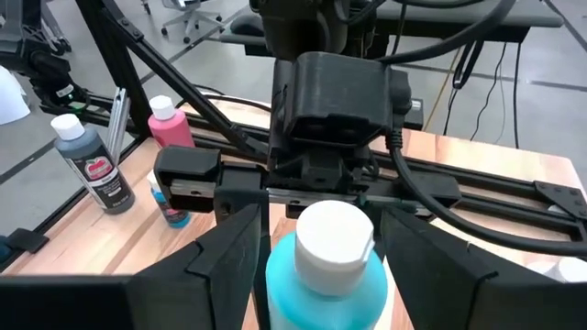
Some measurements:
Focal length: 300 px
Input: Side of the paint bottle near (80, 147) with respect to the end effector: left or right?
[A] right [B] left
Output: B
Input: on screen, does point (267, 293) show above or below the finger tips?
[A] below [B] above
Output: A
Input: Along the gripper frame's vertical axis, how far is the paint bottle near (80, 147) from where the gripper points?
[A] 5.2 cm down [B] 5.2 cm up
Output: A
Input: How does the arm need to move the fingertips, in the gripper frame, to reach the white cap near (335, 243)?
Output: 0.3 cm right, 0.3 cm down, 1.2 cm back
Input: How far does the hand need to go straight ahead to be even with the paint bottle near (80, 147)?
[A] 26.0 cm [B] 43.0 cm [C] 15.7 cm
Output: A
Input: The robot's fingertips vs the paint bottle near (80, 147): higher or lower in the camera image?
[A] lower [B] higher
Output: A
